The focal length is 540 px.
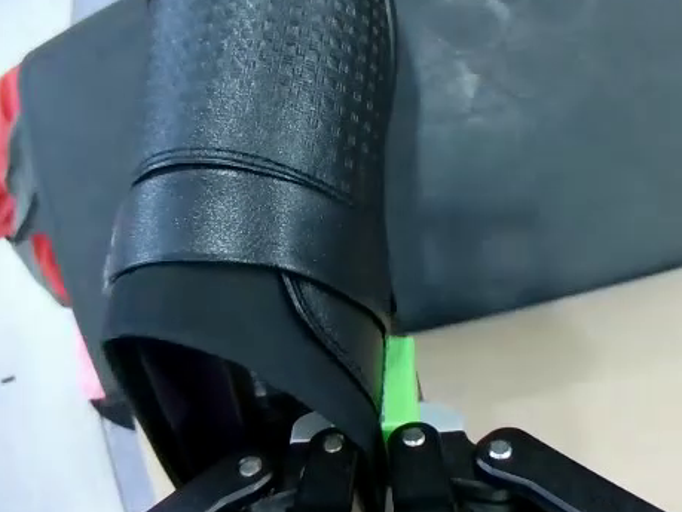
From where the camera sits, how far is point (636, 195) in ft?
0.87

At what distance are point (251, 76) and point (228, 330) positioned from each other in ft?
0.18

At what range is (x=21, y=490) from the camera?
5.239 ft

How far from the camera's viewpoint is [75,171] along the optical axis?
1.086 feet

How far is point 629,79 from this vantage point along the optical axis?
25.3cm

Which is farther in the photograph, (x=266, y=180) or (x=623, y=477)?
(x=623, y=477)

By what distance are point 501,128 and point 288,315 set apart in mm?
209

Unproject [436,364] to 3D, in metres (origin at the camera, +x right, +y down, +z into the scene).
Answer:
(0.064, 0.074, 0.360)

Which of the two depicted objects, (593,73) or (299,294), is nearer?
(299,294)

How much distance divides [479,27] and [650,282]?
20.4 centimetres

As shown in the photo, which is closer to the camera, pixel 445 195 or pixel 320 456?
pixel 320 456

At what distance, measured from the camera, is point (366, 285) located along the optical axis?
0.12m

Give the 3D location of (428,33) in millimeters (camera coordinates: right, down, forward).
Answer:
(47, -120, 272)

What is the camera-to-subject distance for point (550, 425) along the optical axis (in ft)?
1.10

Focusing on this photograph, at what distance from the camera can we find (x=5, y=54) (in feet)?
5.66

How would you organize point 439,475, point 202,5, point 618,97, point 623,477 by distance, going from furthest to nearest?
point 623,477
point 618,97
point 202,5
point 439,475

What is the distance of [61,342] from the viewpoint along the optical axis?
1.54 meters

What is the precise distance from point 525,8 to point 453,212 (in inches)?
4.74

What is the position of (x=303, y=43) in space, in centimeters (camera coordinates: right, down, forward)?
(-0.9, -4.9, 11.8)

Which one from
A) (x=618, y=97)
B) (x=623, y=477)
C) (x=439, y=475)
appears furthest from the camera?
(x=623, y=477)

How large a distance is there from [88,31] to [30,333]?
62.86 inches

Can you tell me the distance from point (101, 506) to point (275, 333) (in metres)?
1.75

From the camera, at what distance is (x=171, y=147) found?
4.41 inches
